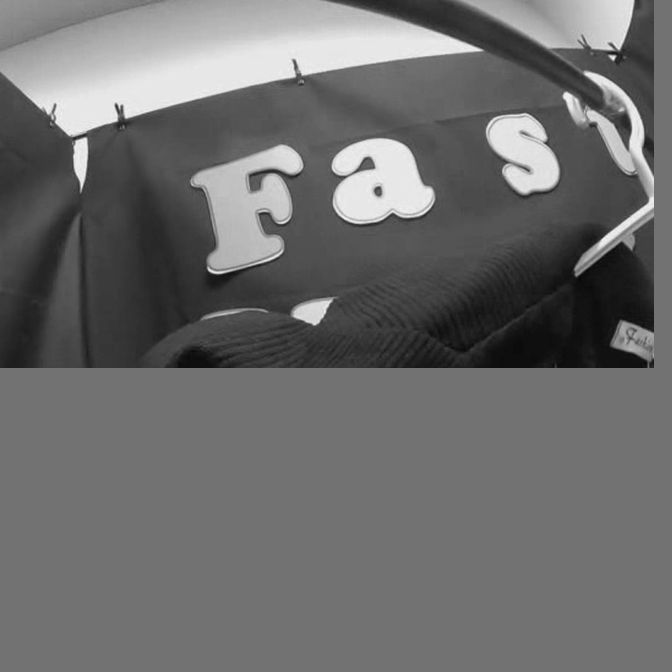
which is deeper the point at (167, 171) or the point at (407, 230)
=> point at (167, 171)
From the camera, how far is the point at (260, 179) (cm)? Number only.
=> 90.5
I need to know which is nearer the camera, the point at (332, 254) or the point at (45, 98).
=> point at (332, 254)
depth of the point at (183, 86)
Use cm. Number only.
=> 118.6
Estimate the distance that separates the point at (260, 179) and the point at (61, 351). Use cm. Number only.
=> 64.2
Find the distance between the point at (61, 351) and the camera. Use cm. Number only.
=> 62.3
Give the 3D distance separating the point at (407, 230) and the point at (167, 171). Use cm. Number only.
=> 61.3
